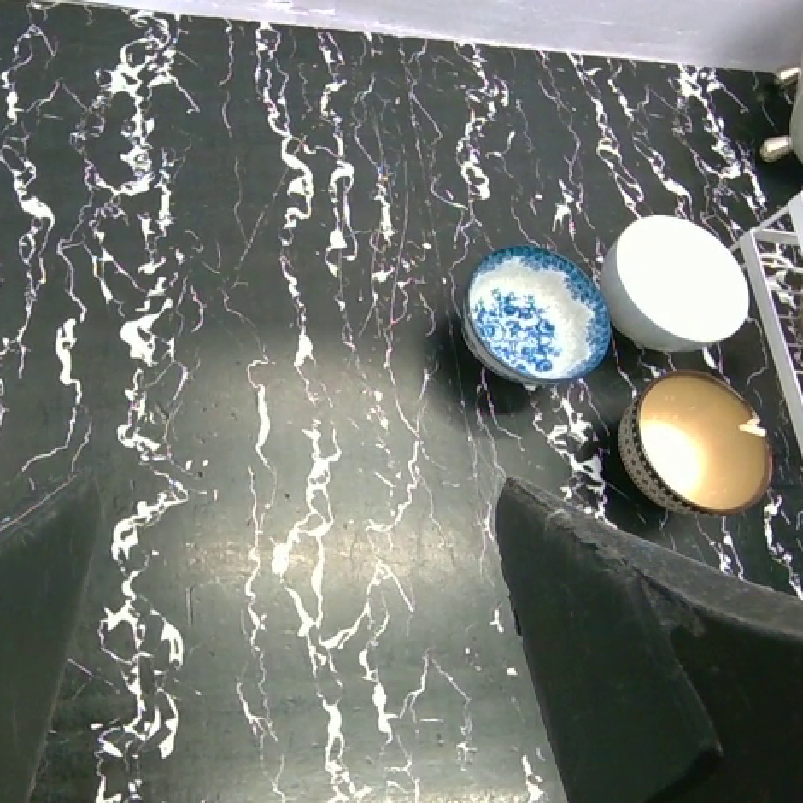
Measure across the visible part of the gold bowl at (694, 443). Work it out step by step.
Physical span ≈ 11.5 cm
Edge pixels: (619, 442), (767, 442)
Span in pixels = 767 − 619 = 148 px
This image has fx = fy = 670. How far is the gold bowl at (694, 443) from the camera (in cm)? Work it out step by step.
Depth = focal length × physical span / span in pixels = 670 × 11.5 / 148 = 52.1 cm
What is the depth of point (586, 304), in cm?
53.2
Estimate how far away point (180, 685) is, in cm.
41.9
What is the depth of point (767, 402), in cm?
58.6
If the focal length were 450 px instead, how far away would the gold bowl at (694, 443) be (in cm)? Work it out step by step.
Depth = focal length × physical span / span in pixels = 450 × 11.5 / 148 = 35.0 cm
